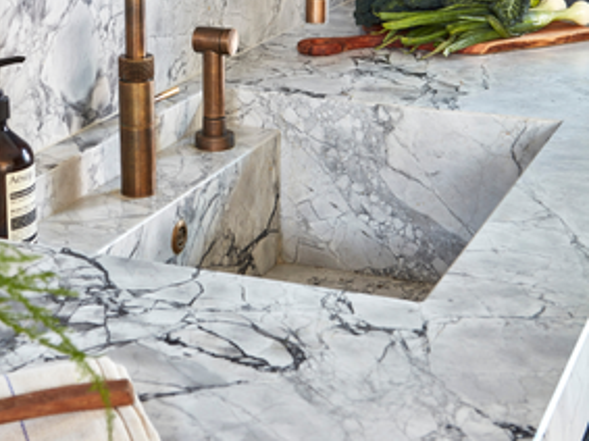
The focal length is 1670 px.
Estimate depth: the striped label on bottle at pixel <21, 204>. Roughly is fine.
Roughly 1.7 metres
Which is more close to camera, the marble sink basin at pixel <317, 192> or the spot at <327, 306>?
The spot at <327, 306>
Give me the range from the camera to the copper faucet. Roughly is fine.
Roughly 1.9 metres
